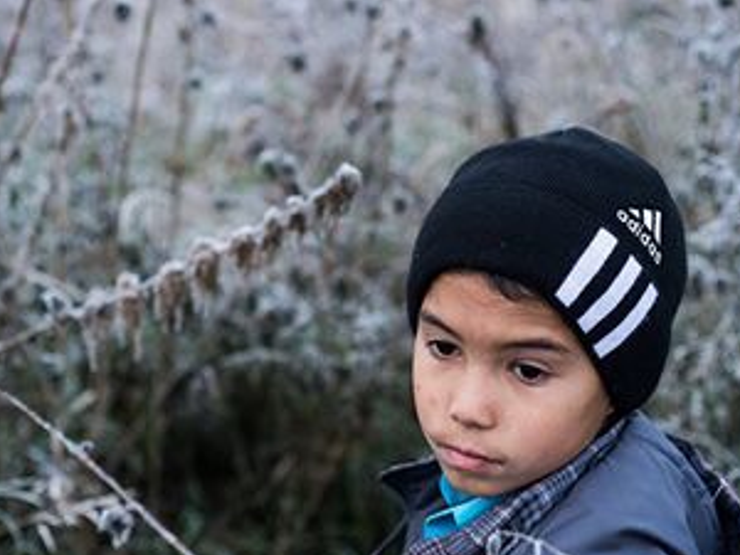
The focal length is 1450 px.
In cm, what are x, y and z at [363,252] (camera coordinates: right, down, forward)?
(-2, -7, 387)

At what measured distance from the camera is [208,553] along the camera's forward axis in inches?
143

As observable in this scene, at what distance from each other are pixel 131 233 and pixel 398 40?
0.86 m

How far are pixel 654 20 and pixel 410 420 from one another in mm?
1554

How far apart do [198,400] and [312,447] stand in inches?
13.0

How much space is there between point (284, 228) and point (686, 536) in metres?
0.85

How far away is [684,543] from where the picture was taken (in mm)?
1814

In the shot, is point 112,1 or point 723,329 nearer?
point 723,329

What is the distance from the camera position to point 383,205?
392cm

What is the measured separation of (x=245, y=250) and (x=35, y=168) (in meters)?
2.30

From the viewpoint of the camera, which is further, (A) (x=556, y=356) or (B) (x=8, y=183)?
(B) (x=8, y=183)

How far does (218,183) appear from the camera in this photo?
475 cm

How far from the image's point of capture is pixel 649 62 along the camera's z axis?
17.6 feet

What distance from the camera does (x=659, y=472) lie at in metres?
1.92

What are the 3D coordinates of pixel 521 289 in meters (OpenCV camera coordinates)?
(0.19, 0.02, 1.81)

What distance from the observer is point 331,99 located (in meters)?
4.83

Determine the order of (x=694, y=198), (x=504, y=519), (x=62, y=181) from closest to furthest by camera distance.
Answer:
(x=504, y=519)
(x=62, y=181)
(x=694, y=198)

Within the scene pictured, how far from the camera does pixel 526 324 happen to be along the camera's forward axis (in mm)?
1811

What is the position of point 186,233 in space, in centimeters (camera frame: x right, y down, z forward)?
(-56, -13, 437)

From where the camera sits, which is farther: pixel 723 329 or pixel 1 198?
pixel 1 198

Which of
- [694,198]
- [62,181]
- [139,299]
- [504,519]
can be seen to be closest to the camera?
[504,519]

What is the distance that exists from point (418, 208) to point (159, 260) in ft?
2.60

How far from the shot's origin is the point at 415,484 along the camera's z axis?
2.16 metres
